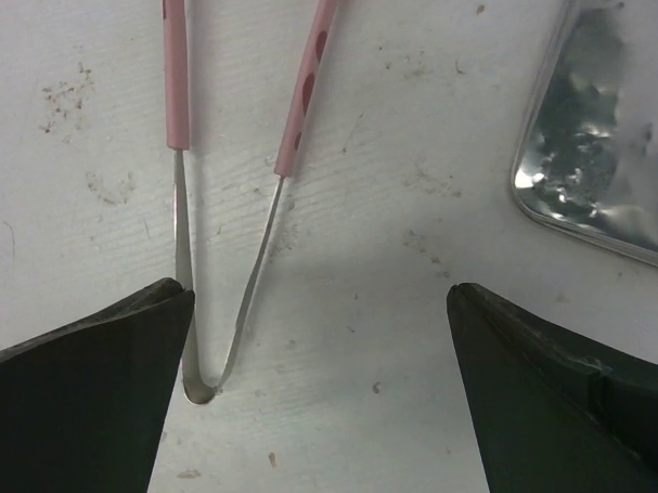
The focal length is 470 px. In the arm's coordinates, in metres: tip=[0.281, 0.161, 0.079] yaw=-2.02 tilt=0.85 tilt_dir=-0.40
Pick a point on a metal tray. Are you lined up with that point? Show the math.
Metal tray: at (650, 170)
Spot straight below the gripper: (329, 266)
Offset right in the image ≈ 0.150 m
Offset up in the image ≈ 0.044 m
Image right, in the arm's axes = (cos(yaw), sin(yaw)) = (cos(-2.02), sin(-2.02)) = (-0.434, -0.901)
Image up, in the arm's axes = (-sin(yaw), cos(yaw)) = (0.901, -0.434)
Move = offset right × image right + offset up × image up = 0.150 × (-0.434, -0.901) + 0.044 × (0.901, -0.434) = (-0.025, -0.154) m
Goal = tip + move = (0.281, 0.161) + (-0.025, -0.154) = (0.256, 0.007) m
Length of the move = √((-0.025)² + (-0.154)²) = 0.156 m
Lined up (within 0.02 m)? 0.156 ≥ 0.02, so no
